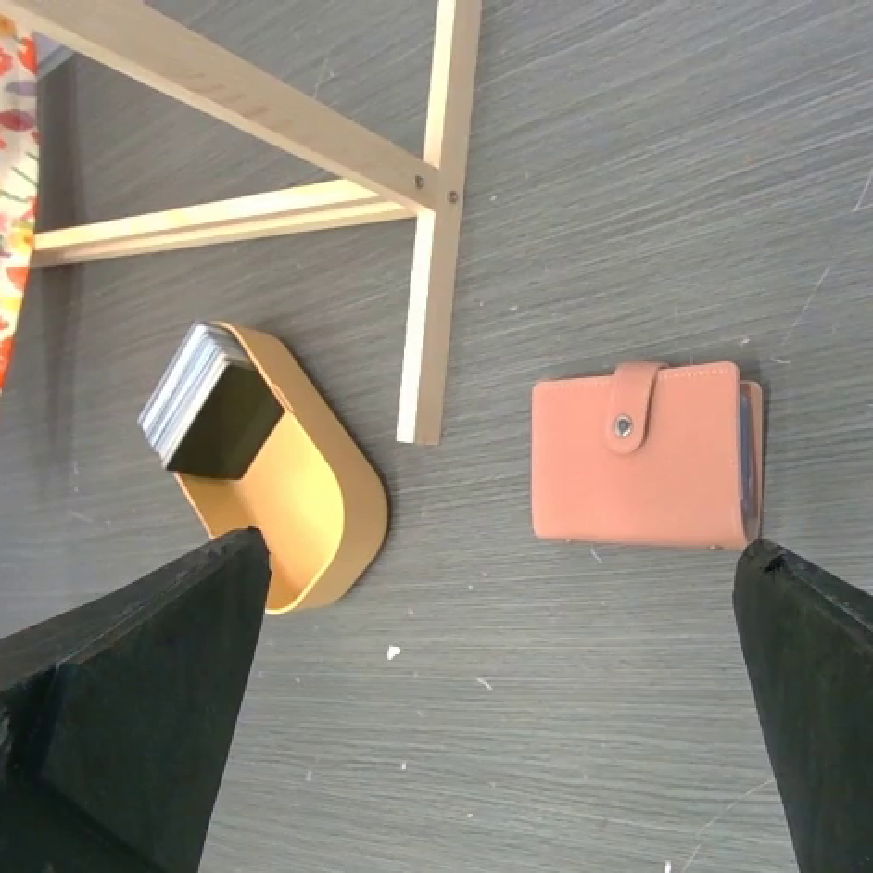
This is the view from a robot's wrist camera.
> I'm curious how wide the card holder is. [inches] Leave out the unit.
4.2
